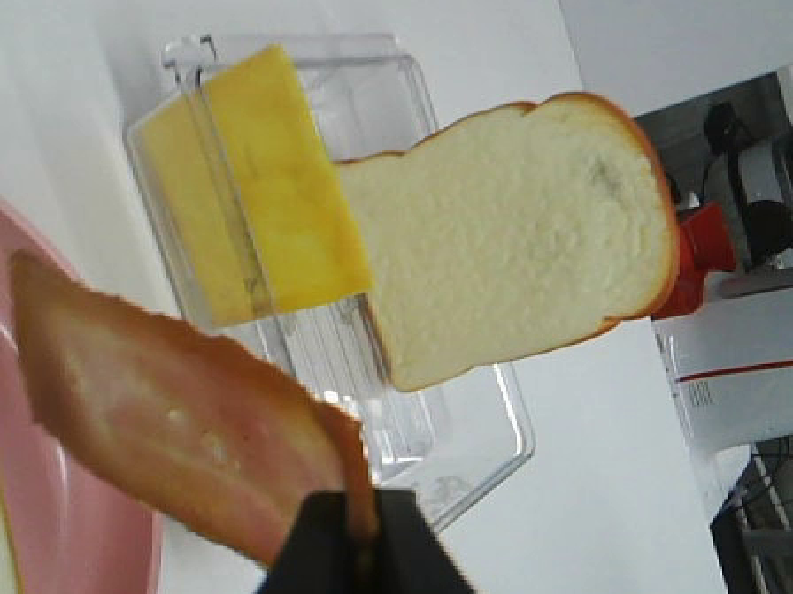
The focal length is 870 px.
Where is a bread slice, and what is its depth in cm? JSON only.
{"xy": [521, 230], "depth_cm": 35.7}
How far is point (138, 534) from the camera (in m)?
0.26
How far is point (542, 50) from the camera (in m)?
0.60
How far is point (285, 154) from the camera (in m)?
0.27
